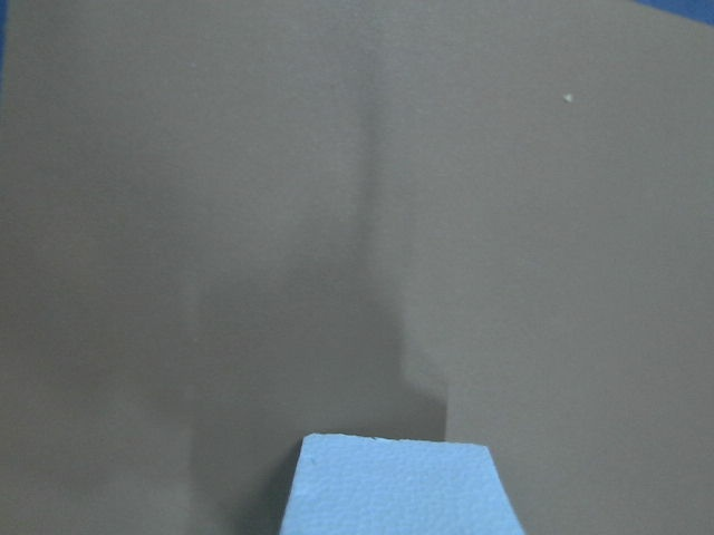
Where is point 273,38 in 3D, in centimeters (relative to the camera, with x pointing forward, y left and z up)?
(15.7, 2.5, 7.0)

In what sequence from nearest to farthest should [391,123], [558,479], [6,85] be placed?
[6,85]
[391,123]
[558,479]

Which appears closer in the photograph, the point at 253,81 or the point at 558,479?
the point at 253,81

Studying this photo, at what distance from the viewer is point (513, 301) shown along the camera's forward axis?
188 millimetres

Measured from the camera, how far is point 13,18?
0.453ft

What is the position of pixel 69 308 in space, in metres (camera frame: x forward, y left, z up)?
(0.149, 0.083, -0.011)

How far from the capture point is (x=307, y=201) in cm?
16.5

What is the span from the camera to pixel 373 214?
171 millimetres

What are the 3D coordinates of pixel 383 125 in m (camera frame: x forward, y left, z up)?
(0.169, -0.009, 0.047)

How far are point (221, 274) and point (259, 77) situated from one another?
2.41 inches

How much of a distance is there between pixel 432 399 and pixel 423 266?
0.047 m

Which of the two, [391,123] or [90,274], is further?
[391,123]

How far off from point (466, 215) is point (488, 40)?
0.197 ft

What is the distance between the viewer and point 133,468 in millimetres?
158

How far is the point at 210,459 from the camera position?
164mm

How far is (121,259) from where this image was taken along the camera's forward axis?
15.1 cm

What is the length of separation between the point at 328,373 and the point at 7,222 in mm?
104

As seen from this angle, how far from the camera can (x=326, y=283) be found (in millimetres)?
169

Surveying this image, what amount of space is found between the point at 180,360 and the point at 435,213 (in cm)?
9.6

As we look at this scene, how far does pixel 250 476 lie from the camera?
6.59 inches

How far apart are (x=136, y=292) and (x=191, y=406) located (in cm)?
3.9

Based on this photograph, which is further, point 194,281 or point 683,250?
point 683,250

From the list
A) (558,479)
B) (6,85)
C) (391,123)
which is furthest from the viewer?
(558,479)
